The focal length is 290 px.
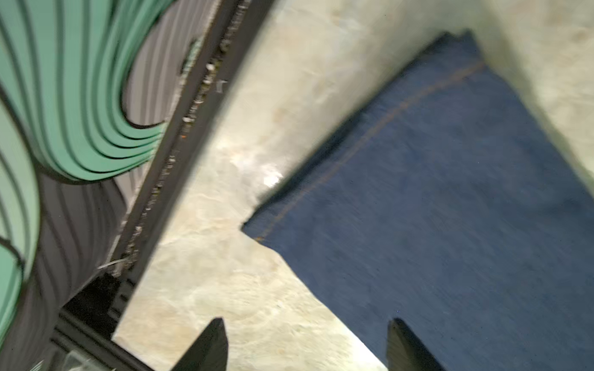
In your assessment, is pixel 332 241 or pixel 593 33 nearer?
pixel 593 33

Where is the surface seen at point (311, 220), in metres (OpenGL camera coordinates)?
(0.010, -0.022, -0.199)

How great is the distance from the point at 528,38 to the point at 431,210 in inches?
3.70

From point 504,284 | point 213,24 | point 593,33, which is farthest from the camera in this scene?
point 213,24

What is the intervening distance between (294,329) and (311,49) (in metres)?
0.209

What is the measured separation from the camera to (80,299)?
0.356 meters

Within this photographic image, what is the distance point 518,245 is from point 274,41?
179 mm

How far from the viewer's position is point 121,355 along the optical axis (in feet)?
1.144

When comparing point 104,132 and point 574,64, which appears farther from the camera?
point 104,132

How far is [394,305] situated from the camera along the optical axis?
21.1cm

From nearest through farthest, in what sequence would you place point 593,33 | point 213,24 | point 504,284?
point 593,33 < point 504,284 < point 213,24

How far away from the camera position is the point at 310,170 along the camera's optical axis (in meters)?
0.183

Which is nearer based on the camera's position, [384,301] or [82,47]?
[82,47]

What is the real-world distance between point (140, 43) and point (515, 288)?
26.8 centimetres

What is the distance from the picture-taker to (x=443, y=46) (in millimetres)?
134

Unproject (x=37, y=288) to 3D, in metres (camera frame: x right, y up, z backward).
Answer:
(-0.224, -0.082, -0.261)

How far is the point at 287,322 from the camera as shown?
0.250m

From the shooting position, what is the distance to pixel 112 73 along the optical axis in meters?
0.166

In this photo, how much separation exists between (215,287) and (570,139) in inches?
10.19

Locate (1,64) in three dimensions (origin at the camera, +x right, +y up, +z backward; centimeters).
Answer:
(-11.7, 4.6, -11.5)

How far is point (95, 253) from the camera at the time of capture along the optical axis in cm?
31.8

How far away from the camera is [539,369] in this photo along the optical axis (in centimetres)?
20.1

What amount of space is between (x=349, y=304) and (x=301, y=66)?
164 mm
